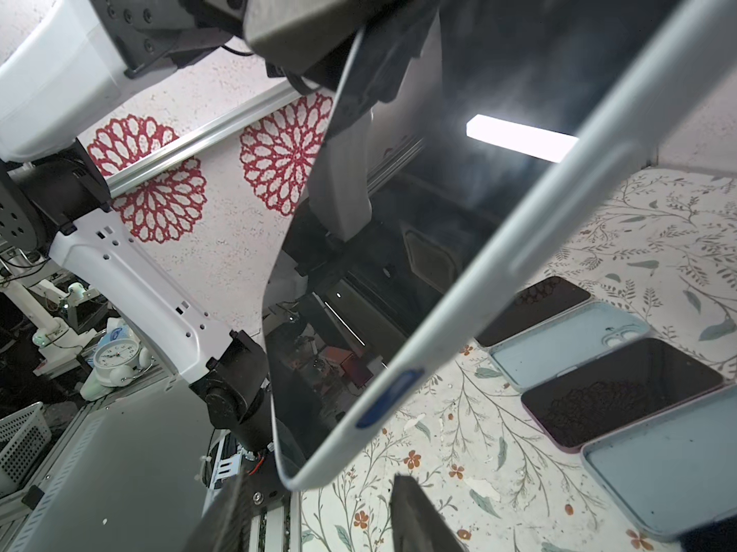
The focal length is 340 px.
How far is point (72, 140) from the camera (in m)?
0.294
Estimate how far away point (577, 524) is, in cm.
26.9
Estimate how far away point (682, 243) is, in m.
0.446
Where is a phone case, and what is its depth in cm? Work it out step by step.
Pixel: (587, 331)
Opposite edges: (501, 372), (628, 312)
Apparent span = √((628 − 501)² + (372 − 312)²) = 140 px
Real span ≈ 15.6 cm
Distance from the camera = focal length × real span / apparent span = 340 × 15.6 / 140 = 37.9 cm
